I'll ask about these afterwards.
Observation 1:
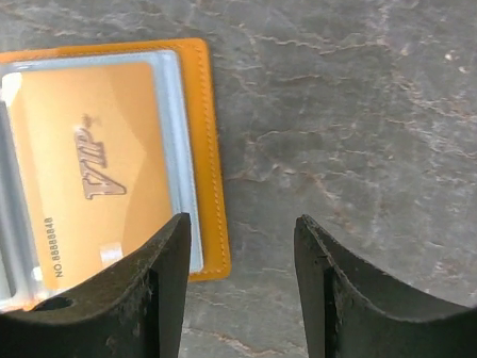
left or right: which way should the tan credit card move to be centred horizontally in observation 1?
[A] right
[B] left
[A] right
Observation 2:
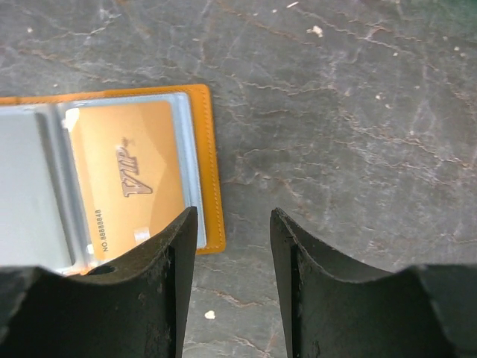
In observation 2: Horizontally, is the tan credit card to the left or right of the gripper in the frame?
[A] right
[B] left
[B] left
